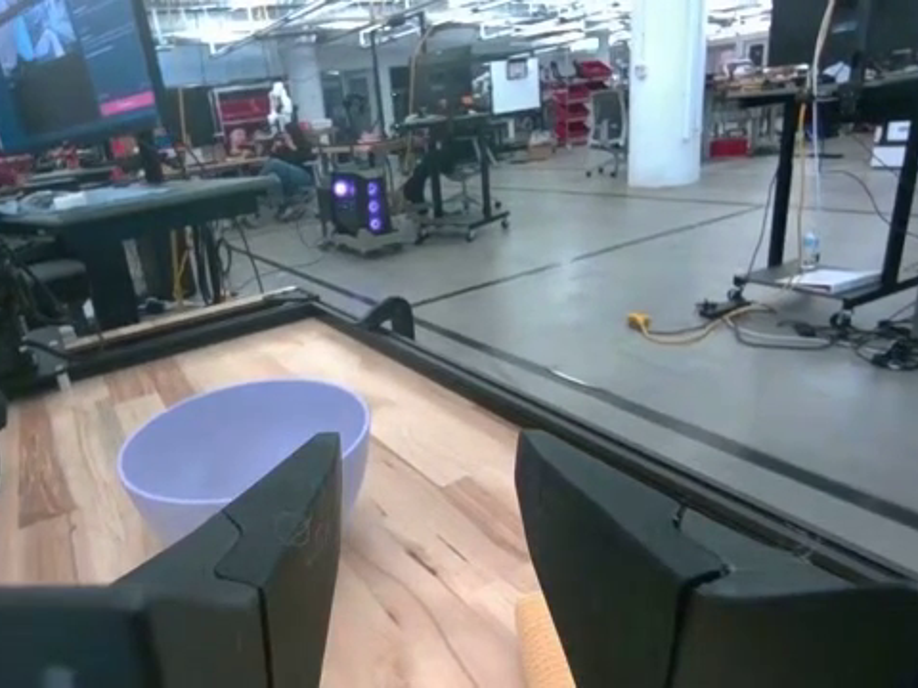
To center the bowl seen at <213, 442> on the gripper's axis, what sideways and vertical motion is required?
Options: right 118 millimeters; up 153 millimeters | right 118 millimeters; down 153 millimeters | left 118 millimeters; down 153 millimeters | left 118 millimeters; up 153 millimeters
left 118 millimeters; down 153 millimeters
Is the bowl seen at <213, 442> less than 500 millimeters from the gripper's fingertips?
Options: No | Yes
Yes
